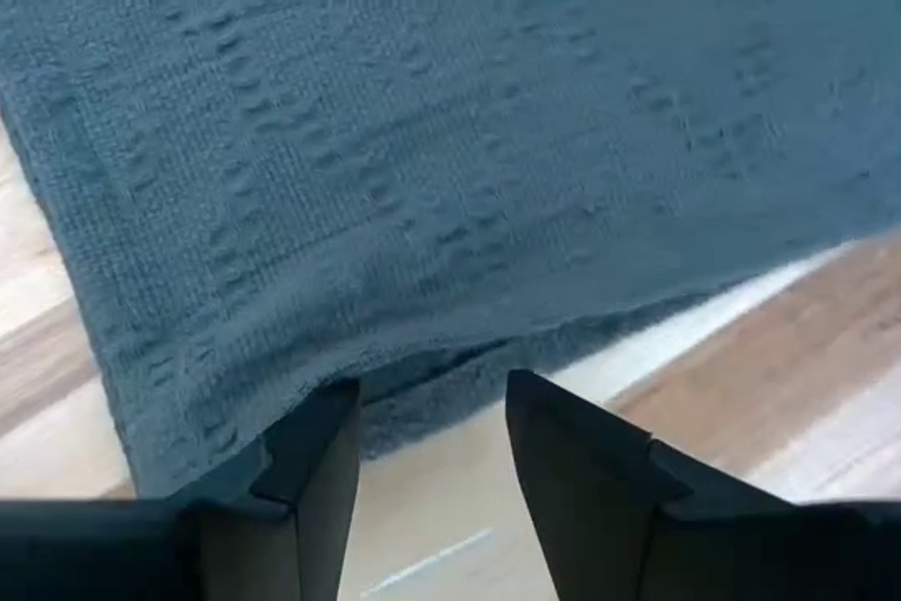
How big is the sideways gap from the hand to the cloth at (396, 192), and which way, in cm? Reply in plain English.

0.9 cm to the left to line up with the cloth.

For the hand to aim right at the cloth, up or down according to its camera? Reply in plain English.

Up.

